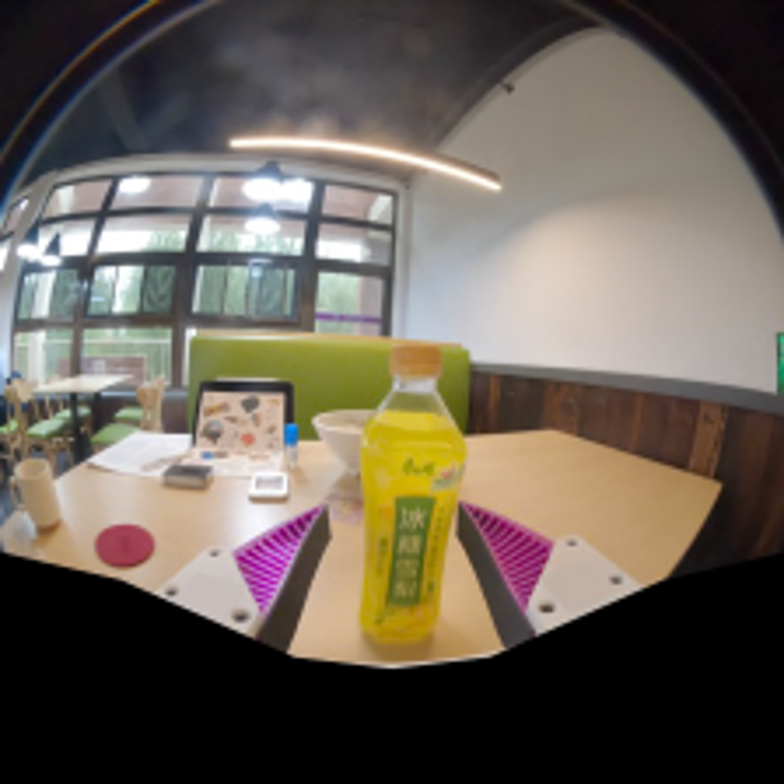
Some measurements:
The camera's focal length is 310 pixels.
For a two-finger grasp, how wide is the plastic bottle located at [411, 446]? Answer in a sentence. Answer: I'd estimate 2.0 in.
